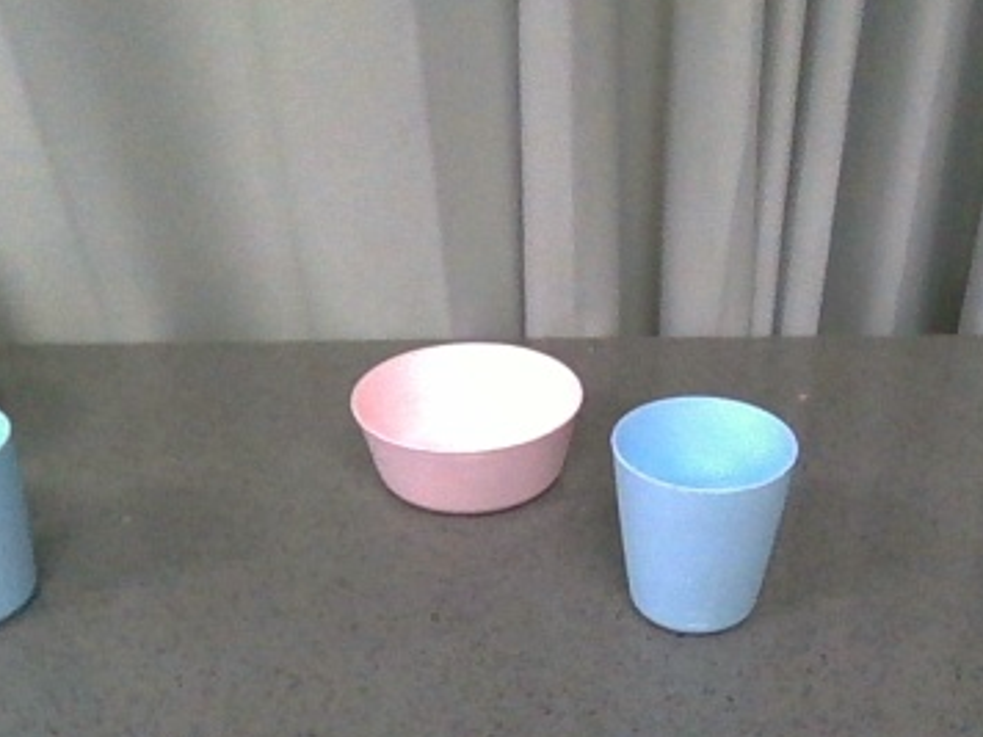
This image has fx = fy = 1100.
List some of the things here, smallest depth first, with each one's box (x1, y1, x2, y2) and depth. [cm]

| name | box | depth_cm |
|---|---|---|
| blue plastic cup | [610, 395, 798, 632] | 49.7 |
| pink bowl | [351, 342, 583, 513] | 62.1 |

